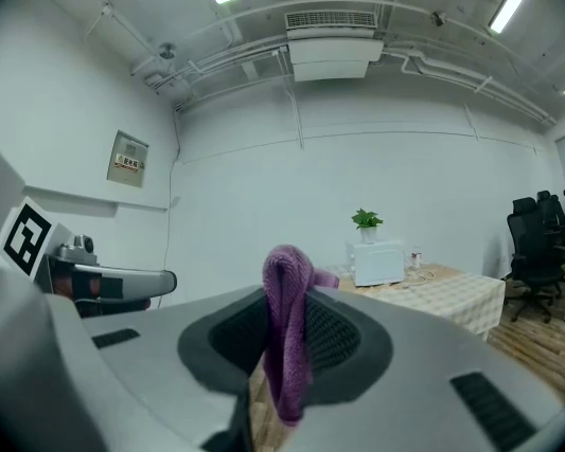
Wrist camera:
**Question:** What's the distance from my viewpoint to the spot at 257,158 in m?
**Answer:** 1.73

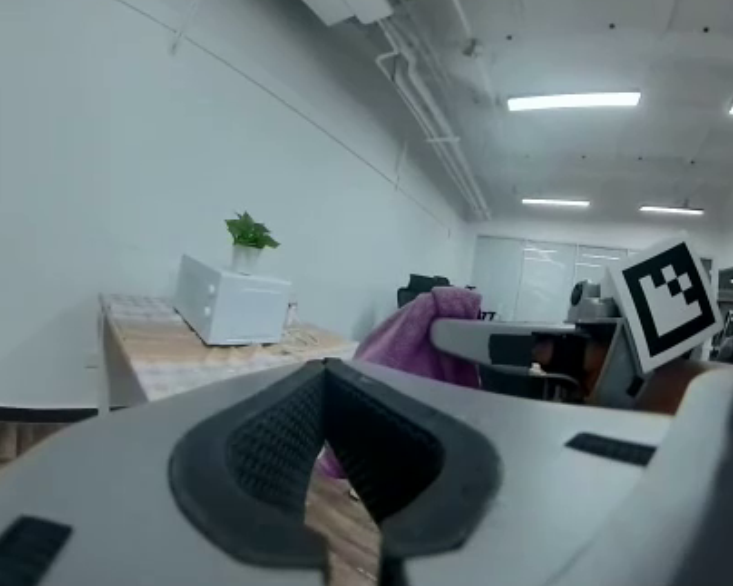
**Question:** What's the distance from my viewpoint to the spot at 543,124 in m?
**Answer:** 3.29

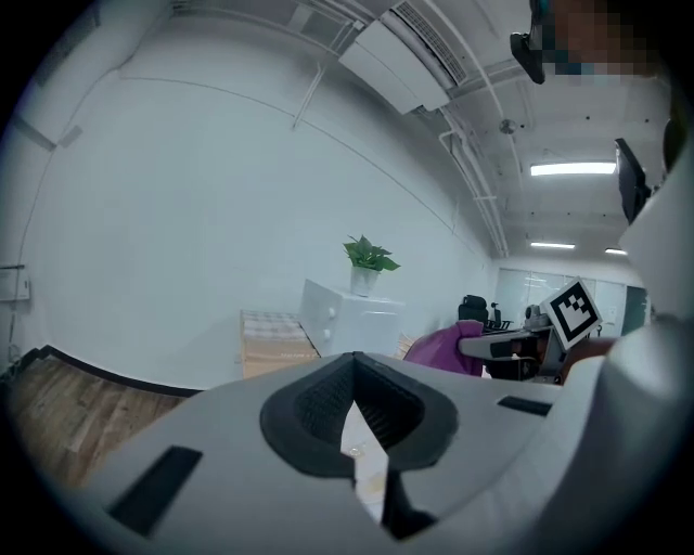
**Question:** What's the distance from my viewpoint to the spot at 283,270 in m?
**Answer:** 1.05

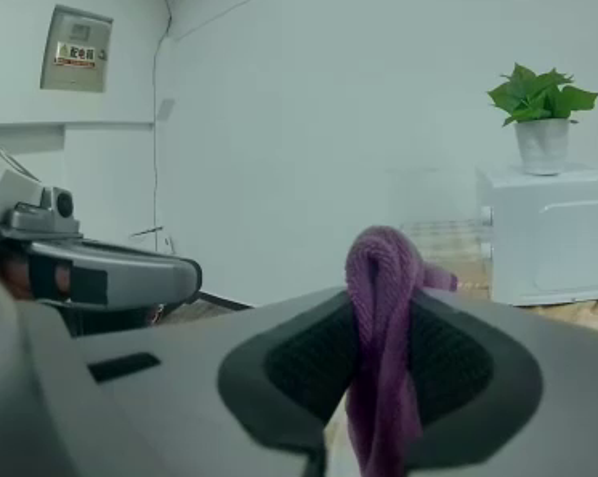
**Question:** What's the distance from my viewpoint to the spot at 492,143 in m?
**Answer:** 0.74

